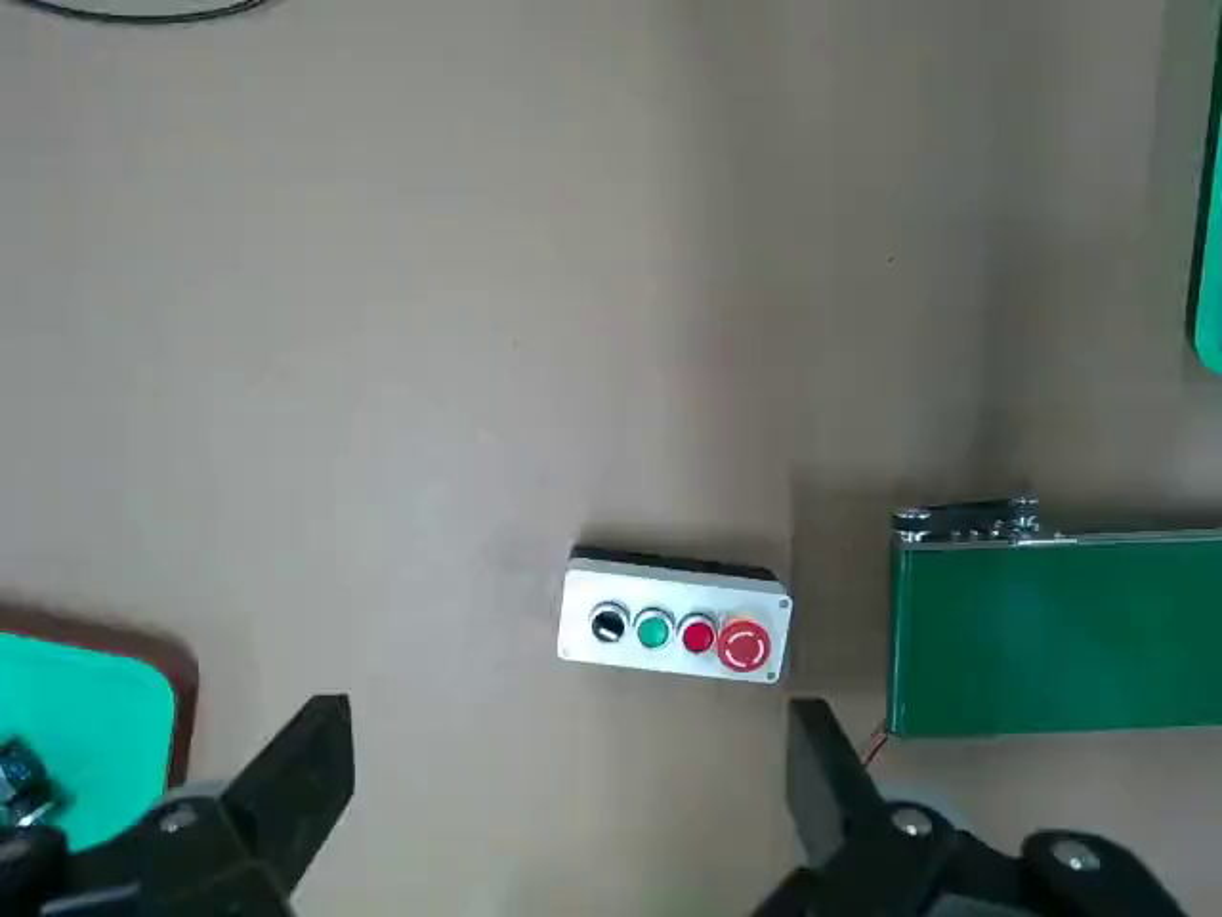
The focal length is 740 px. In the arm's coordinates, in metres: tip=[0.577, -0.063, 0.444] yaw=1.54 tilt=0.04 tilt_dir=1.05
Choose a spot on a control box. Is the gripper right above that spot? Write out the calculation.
Control box: pixel (652, 612)
Spot straight below the gripper: (595, 452)
Offset right in the picture ≈ 0.040 m
Offset up in the picture ≈ -0.110 m
Picture right, in the arm's axes = (cos(yaw), sin(yaw)) = (cos(1.54), sin(1.54)) = (0.031, 1.000)
Picture up, in the arm's axes = (-sin(yaw), cos(yaw)) = (-1.000, 0.031)
Move = offset right * picture right + offset up * picture up = 0.040 * (0.031, 1.000) + (-0.110) * (-1.000, 0.031) = (0.111, 0.037) m
Target = tip + move = (0.577, -0.063) + (0.111, 0.037) = (0.688, -0.026) m
Distance to move = sqrt(0.111^2 + 0.037^2) = 0.117 m
Lined up (within 0.02 m)? 0.117 >= 0.02, so no
